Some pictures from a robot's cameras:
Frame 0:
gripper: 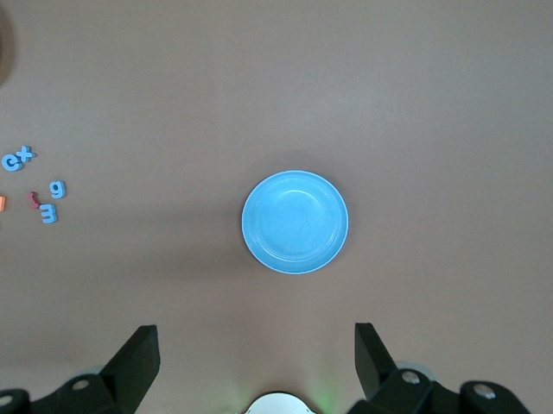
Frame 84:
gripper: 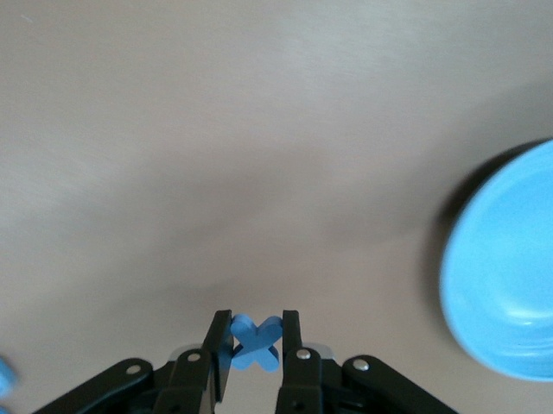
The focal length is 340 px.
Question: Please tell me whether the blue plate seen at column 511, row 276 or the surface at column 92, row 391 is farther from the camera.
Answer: The blue plate seen at column 511, row 276 is farther.

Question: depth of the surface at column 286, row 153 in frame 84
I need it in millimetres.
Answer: Estimated at 240 mm.

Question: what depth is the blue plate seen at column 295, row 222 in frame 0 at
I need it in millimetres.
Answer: 641 mm or so.

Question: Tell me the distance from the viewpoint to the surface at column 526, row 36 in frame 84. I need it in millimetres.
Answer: The surface at column 526, row 36 in frame 84 sits about 226 mm away.

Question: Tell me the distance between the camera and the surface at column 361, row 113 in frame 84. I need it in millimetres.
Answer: Around 235 mm.

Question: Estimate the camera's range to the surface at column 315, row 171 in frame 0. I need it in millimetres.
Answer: The camera is 628 mm from the surface at column 315, row 171 in frame 0.

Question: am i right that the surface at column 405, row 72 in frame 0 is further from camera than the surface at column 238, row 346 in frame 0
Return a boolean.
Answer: False

